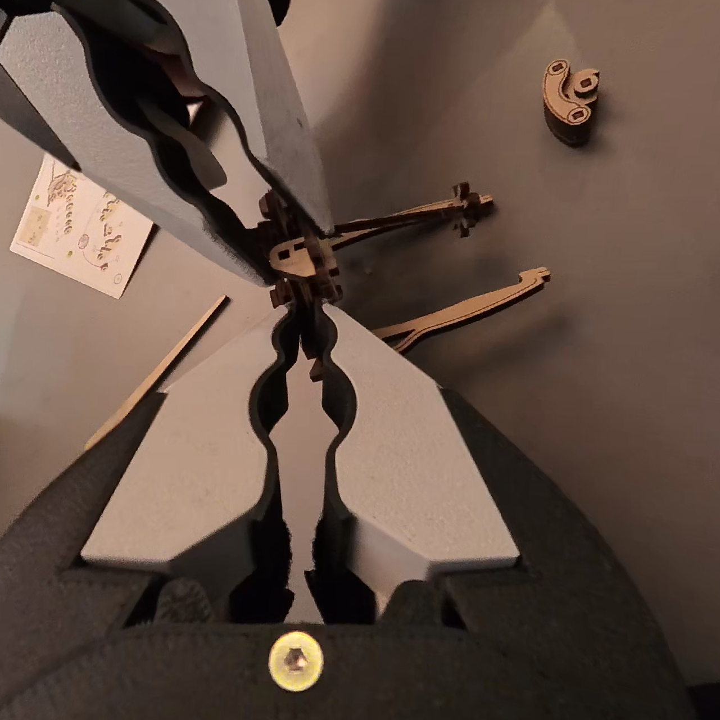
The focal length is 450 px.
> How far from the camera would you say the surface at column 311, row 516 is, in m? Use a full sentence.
The z-distance from the camera to the surface at column 311, row 516 is 0.168 m.
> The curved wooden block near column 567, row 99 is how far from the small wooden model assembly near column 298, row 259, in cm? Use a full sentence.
The small wooden model assembly near column 298, row 259 and the curved wooden block near column 567, row 99 are 11.8 cm apart.
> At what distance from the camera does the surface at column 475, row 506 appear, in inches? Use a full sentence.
The depth of the surface at column 475, row 506 is 3.0 in.
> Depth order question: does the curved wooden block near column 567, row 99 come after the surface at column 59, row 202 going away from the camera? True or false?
false
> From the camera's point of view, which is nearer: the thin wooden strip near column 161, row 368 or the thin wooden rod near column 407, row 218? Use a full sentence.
For the thin wooden strip near column 161, row 368 versus the thin wooden rod near column 407, row 218, closer to the camera is the thin wooden rod.
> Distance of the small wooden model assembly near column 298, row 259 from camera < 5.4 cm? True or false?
false
